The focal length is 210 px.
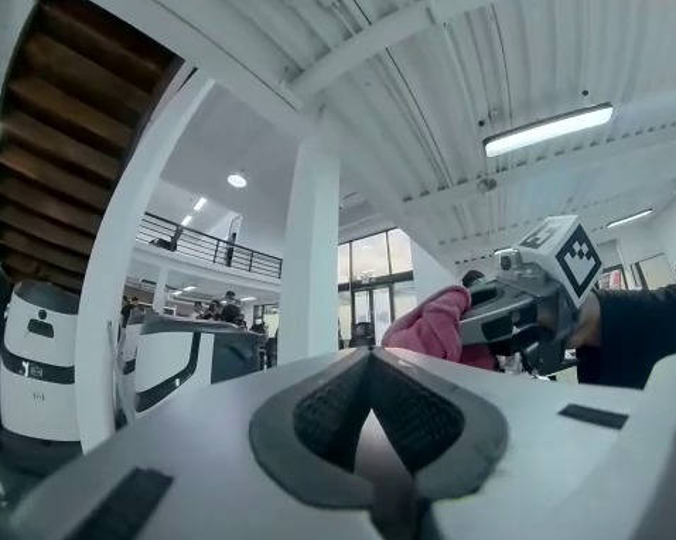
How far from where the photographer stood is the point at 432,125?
58.50 inches

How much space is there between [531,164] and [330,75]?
2.32 m

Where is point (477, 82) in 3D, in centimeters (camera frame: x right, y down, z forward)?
(99.8, -137.3, 101.5)

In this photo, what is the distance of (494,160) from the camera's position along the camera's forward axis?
69.21 inches

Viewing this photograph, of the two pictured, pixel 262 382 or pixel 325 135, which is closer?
pixel 262 382

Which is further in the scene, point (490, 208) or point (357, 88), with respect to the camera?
point (490, 208)

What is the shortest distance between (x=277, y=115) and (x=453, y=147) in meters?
1.63

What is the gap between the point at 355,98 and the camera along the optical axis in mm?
1321

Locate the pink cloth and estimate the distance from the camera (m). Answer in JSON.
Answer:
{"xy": [426, 323], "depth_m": 0.189}

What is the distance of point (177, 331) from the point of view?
98.0 centimetres

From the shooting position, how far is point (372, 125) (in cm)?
156.2

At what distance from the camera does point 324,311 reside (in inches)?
43.66

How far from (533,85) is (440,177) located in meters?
1.37

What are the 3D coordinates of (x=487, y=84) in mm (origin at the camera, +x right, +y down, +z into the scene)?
(1084, -1376, 1001)

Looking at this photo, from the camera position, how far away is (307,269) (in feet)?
3.62

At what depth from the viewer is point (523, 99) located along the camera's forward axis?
3.323 feet

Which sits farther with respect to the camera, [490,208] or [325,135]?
[490,208]

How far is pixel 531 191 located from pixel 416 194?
173.5 centimetres
